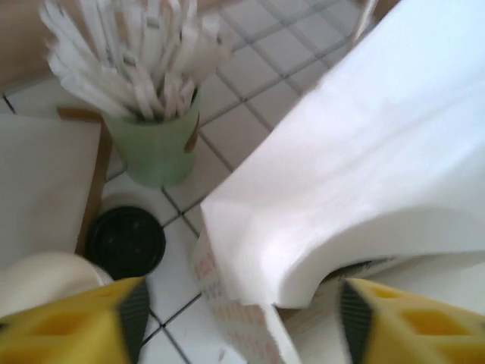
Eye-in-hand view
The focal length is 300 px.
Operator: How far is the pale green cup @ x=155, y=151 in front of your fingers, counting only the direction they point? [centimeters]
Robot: Approximately 24.0 centimeters
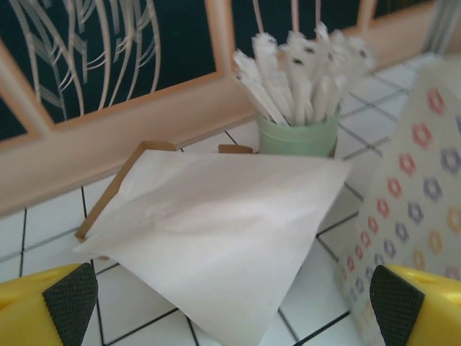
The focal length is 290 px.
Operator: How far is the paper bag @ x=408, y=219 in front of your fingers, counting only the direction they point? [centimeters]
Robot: Approximately 8.6 centimeters
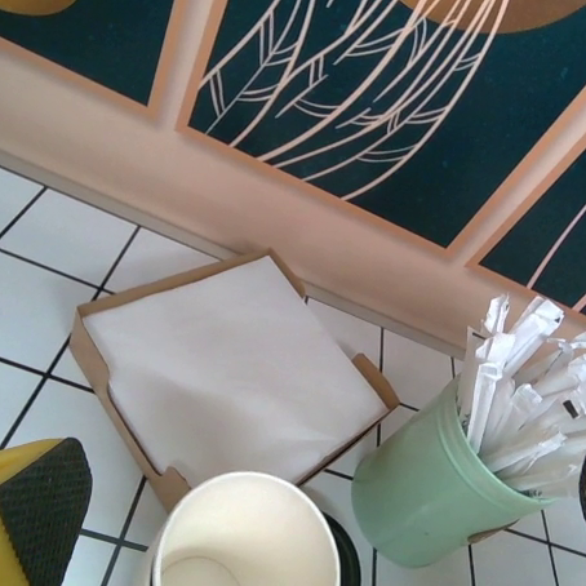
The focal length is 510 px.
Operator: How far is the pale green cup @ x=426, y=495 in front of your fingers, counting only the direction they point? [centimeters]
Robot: Approximately 19.6 centimeters
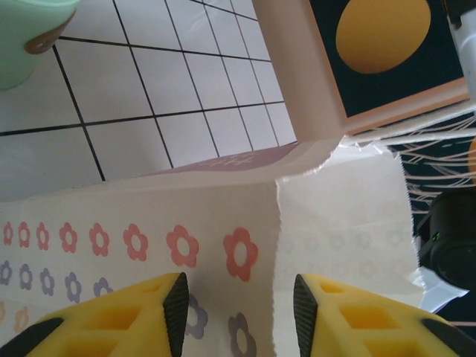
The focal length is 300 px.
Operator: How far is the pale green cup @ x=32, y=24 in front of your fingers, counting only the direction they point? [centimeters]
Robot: Approximately 15.3 centimeters
